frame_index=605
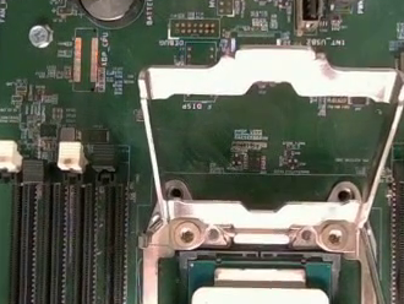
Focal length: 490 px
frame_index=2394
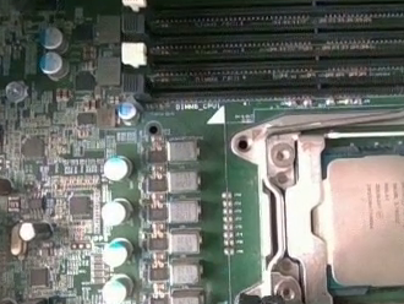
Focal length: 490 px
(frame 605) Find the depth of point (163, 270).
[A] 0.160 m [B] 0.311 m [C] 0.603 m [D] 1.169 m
A
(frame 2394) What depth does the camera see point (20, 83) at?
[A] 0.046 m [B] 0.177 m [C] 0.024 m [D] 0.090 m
B
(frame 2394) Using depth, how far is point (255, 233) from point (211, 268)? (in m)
0.019 m.
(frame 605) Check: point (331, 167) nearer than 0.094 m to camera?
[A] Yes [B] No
B
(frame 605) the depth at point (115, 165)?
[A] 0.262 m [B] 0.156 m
B
